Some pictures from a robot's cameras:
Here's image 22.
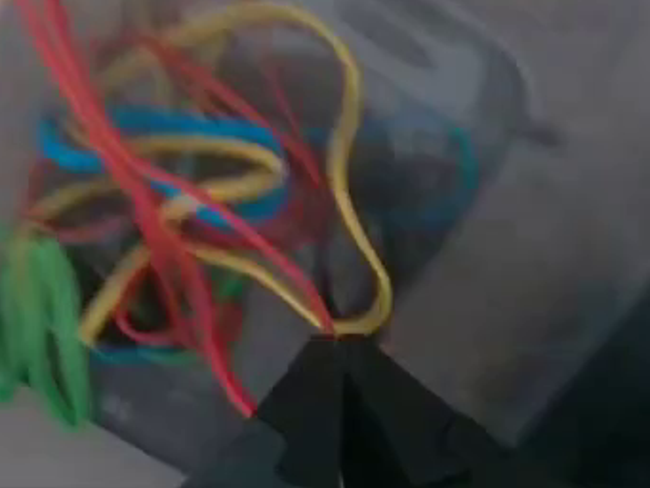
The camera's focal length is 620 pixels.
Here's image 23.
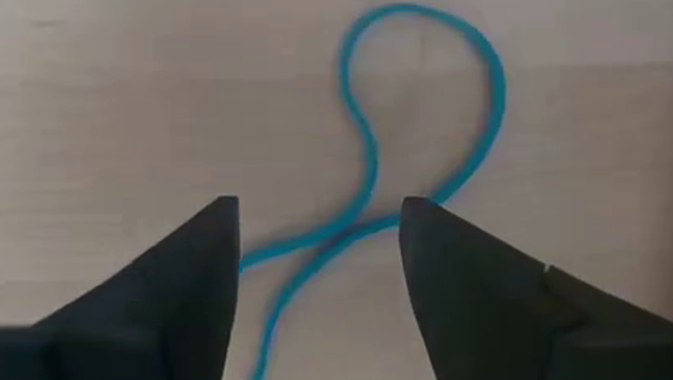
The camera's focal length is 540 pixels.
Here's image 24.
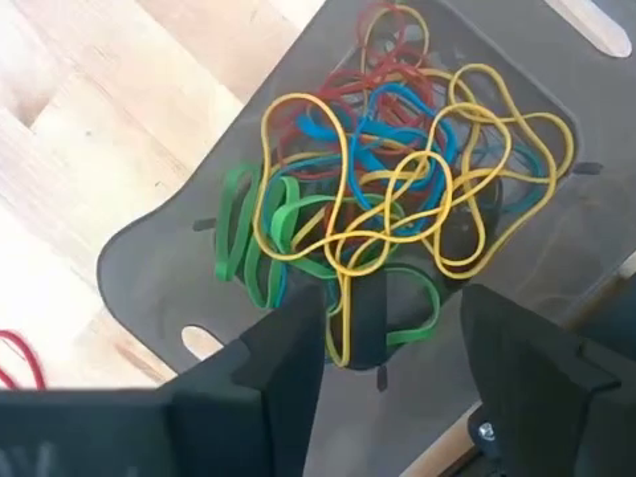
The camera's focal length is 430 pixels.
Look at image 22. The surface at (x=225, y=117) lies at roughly 7.0 inches from the camera.
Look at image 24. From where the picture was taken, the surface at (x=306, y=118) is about 7.7 inches away.
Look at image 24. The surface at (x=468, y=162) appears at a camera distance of 7.6 inches.
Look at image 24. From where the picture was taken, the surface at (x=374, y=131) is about 7.7 inches away.
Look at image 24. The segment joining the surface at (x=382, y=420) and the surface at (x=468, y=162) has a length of 5.5 inches.
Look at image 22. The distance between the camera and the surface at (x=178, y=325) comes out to 6.8 inches.
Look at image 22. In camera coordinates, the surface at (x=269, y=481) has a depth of 2.2 inches.
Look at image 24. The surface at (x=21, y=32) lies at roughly 9.5 inches from the camera.
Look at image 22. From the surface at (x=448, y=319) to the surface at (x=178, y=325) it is 3.4 inches.
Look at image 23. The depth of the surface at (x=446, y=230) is 3.7 inches.
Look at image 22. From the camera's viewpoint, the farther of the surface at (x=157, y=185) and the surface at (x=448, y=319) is the surface at (x=448, y=319).
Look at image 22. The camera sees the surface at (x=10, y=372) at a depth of 7.5 inches.
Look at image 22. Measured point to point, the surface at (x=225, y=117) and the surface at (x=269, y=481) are 5.4 inches apart.
